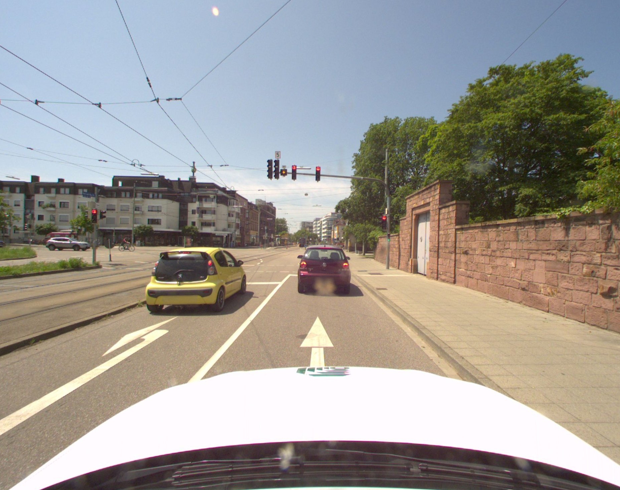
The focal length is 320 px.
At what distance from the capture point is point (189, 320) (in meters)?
6.55

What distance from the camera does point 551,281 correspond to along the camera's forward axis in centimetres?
634

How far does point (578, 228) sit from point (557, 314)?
5.45ft

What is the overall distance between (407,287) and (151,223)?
2800 inches

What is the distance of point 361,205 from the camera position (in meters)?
30.3

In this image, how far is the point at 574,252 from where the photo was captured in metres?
5.79

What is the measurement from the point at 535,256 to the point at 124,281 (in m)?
12.8

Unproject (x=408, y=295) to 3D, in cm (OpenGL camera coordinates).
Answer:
(265, -134, -862)

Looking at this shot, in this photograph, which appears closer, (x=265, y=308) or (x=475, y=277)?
(x=265, y=308)

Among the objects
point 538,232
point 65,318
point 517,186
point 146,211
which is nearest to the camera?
point 65,318

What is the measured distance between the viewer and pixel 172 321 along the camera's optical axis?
6.62m

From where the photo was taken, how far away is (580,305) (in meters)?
5.63

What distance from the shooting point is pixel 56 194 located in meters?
67.1

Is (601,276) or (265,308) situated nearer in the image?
(601,276)

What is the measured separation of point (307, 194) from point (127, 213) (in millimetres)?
45176

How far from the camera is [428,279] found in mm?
12629

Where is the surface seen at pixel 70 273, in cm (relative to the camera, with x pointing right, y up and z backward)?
(-1047, -123, -1448)

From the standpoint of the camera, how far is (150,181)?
7343cm

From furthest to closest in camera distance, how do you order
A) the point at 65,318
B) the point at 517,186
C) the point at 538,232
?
1. the point at 517,186
2. the point at 538,232
3. the point at 65,318

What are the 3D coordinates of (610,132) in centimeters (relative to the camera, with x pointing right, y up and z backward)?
(413, 152, -433)

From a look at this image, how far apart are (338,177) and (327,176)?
65 cm

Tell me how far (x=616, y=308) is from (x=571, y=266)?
111 cm

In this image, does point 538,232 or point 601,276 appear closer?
point 601,276
